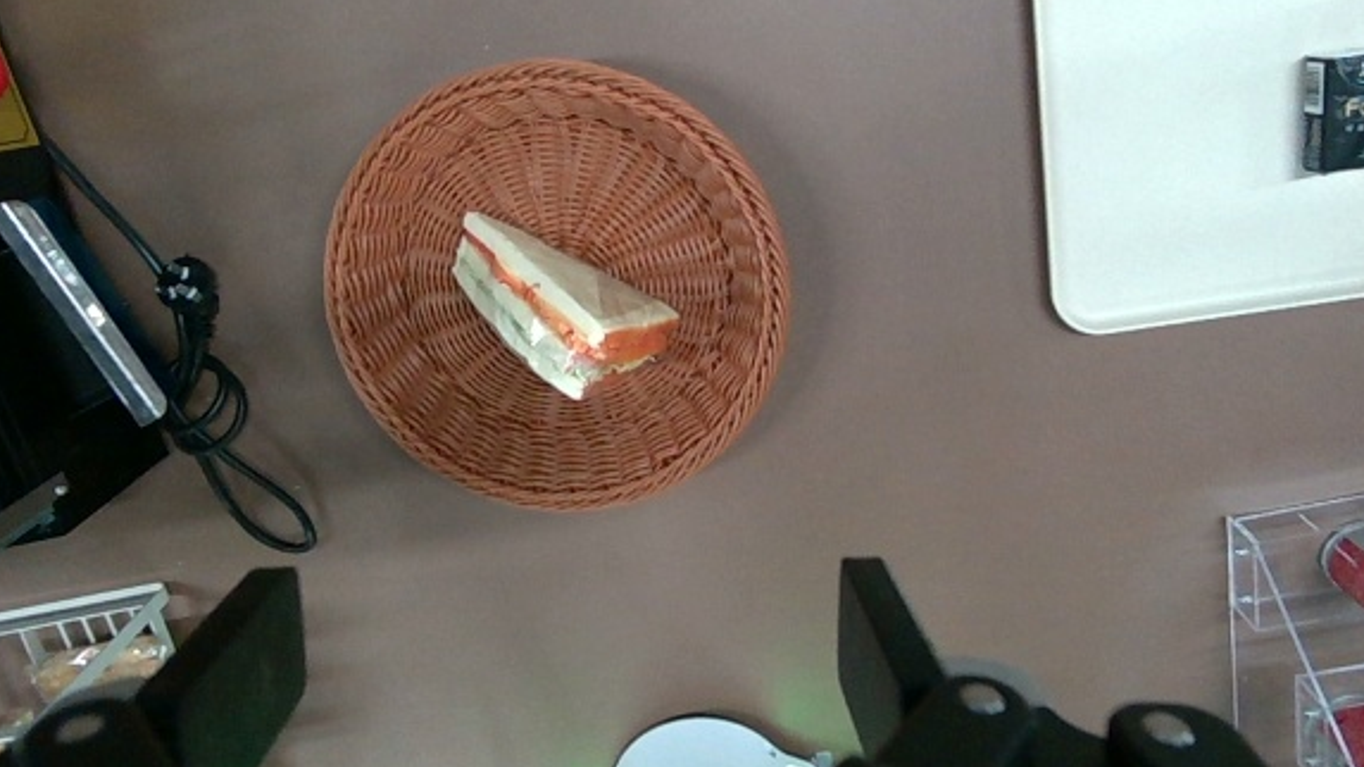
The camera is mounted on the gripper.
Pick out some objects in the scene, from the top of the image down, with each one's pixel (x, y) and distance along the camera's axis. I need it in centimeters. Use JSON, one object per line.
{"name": "round wicker basket", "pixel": [610, 167], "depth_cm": 59.9}
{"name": "sandwich", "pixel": [572, 322], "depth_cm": 52.1}

